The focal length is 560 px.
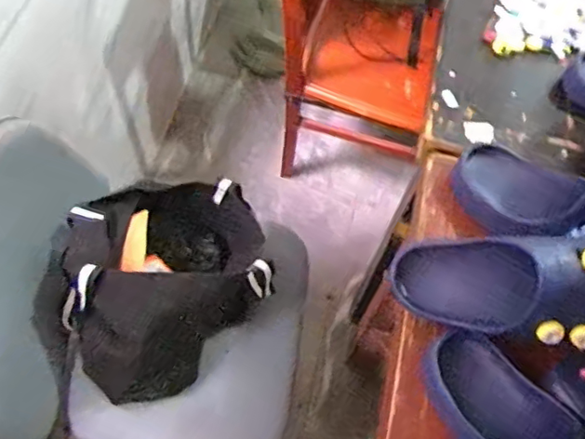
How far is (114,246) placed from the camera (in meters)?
0.920

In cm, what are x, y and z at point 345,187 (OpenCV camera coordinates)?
(15.9, -9.6, 167.4)

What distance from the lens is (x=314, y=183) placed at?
65.95 inches

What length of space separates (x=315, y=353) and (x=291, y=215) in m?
0.429

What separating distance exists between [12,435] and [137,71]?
0.974 m

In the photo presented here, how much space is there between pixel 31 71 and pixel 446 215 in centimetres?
76.8

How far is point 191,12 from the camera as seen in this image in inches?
68.93

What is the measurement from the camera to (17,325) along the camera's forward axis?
30.32 inches

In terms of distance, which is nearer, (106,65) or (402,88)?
(106,65)

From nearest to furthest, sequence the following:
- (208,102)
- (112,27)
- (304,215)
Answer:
(112,27) < (304,215) < (208,102)

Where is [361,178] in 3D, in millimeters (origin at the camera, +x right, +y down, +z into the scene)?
(208, -125, 1693)

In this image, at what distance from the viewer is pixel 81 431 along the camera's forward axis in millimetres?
917

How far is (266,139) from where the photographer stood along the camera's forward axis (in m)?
1.952

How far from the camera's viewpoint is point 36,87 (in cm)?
103.0

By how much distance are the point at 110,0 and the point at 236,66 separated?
67.6 cm

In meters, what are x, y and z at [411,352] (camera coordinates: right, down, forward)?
(0.133, 0.148, 0.623)

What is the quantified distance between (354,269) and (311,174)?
327 millimetres

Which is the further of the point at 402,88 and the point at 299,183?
the point at 299,183

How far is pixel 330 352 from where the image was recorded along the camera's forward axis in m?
1.409

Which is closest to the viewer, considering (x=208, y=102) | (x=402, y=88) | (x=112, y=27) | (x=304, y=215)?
(x=112, y=27)

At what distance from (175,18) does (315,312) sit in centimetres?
94.5

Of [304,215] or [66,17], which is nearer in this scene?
[66,17]

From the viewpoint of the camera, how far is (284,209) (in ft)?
5.389
